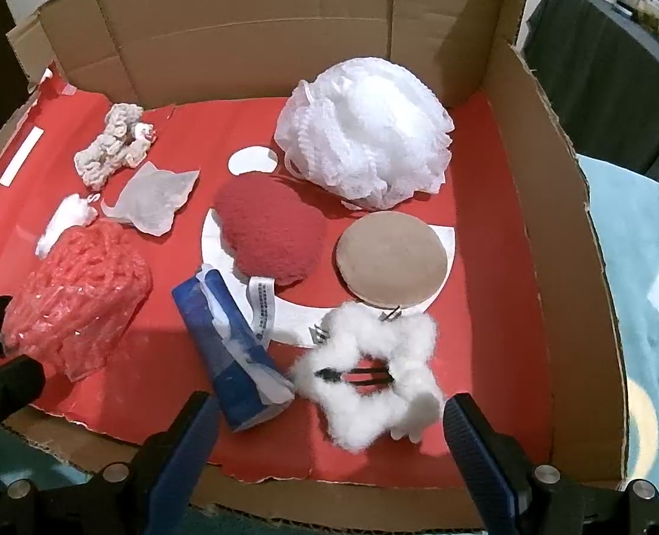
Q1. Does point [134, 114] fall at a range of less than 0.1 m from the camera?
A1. No.

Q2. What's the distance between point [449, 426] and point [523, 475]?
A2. 0.036 m.

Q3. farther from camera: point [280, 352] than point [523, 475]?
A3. Yes.

